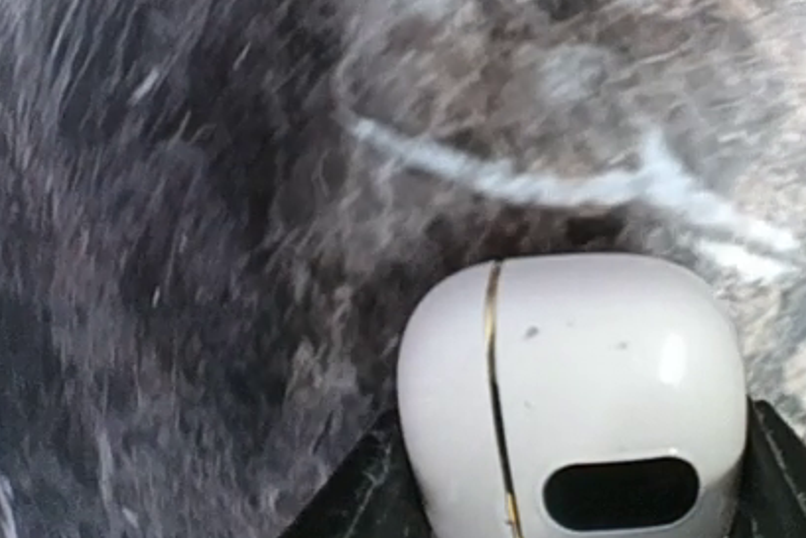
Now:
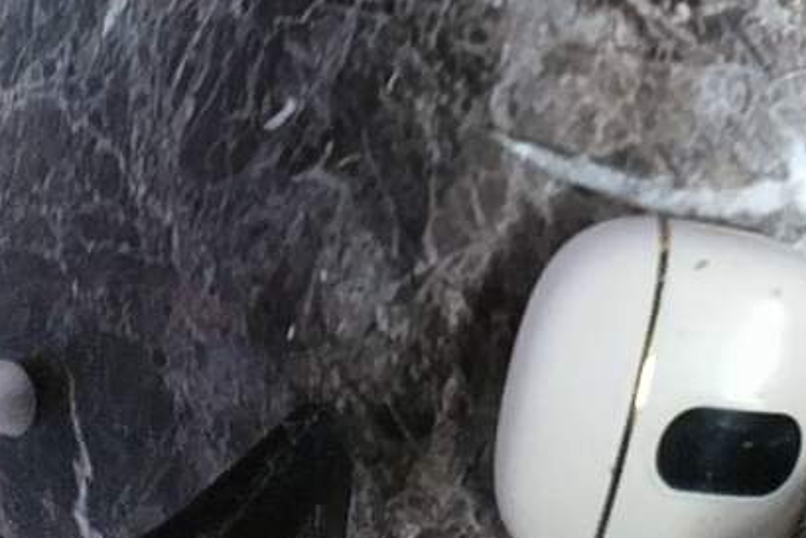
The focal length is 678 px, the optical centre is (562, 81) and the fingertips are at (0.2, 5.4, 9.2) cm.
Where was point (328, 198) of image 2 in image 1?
[186, 167]
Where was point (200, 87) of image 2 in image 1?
[75, 55]
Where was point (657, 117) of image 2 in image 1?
[501, 98]
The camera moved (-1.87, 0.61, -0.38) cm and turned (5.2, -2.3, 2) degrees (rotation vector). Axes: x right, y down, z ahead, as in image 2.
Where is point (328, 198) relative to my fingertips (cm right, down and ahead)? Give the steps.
Match in image 1: (186, 167)
Lens distortion: too large to triangulate
Depth ≈ 10.0 cm
Right of the camera ≈ -3.6 cm
Down from the camera ≈ 1.8 cm
From the fingertips = (right, down, depth) - fingertips = (-3.6, 1.8, 10.0) - (0.2, 5.4, 9.2) = (-3.8, -3.6, 0.8) cm
Between the fingers? no
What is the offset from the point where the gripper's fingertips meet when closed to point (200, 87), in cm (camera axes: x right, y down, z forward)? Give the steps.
Match in image 1: (75, 55)
Lens distortion: too large to triangulate
Depth ≈ 10.2 cm
Right of the camera ≈ -6.1 cm
Down from the camera ≈ 0.1 cm
From the fingertips = (right, down, depth) - fingertips = (-6.1, 0.1, 10.2) - (0.2, 5.4, 9.2) = (-6.3, -5.3, 1.0) cm
Between the fingers? no
